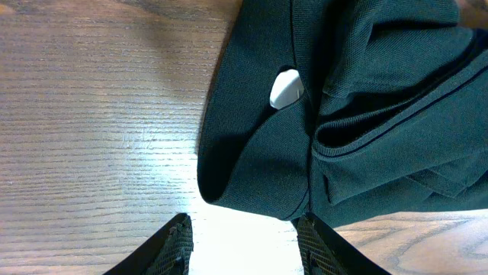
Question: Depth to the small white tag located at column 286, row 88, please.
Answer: I'd say 166 millimeters.

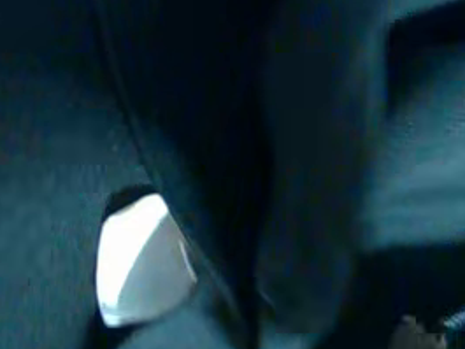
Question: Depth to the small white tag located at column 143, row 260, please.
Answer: I'd say 117 millimeters.

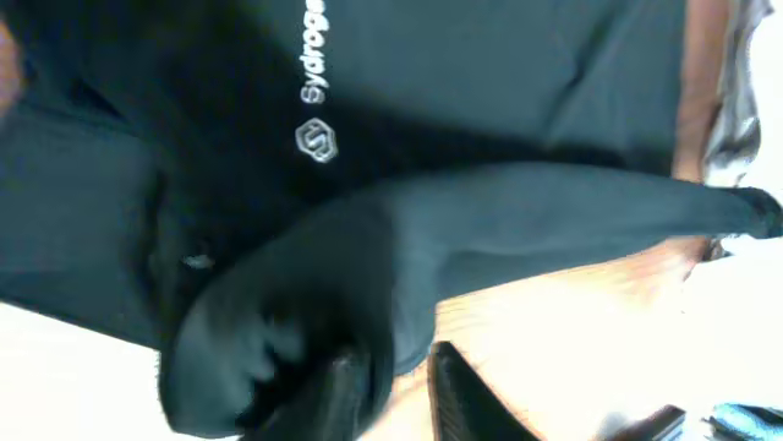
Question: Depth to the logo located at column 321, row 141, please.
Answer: I'd say 218 millimeters.

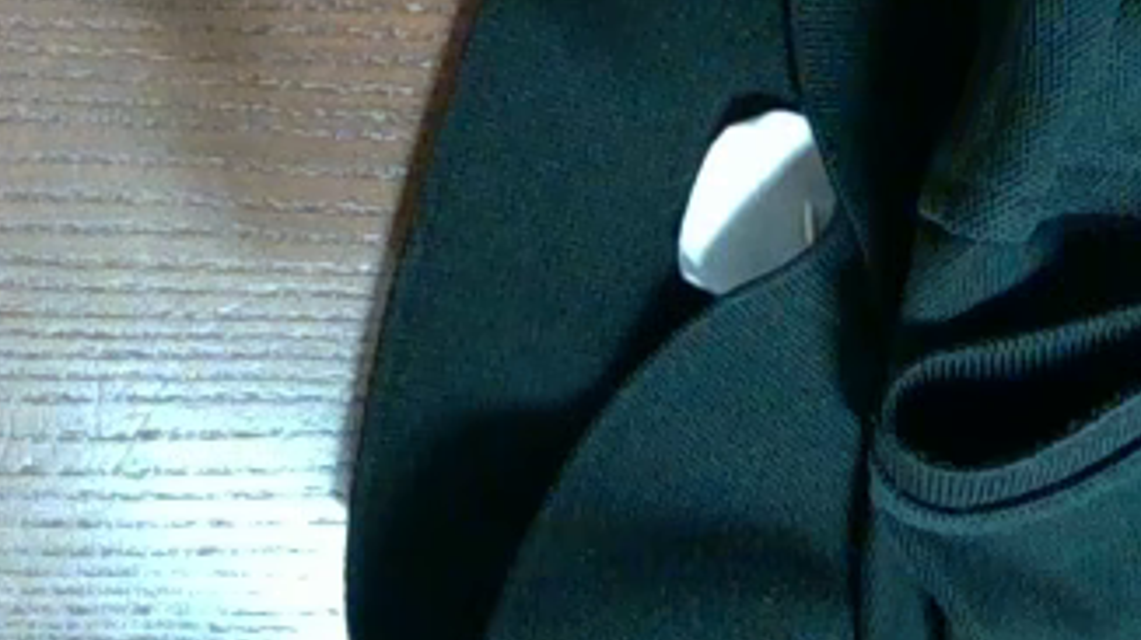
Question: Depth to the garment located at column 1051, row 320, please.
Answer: I'd say 152 millimeters.

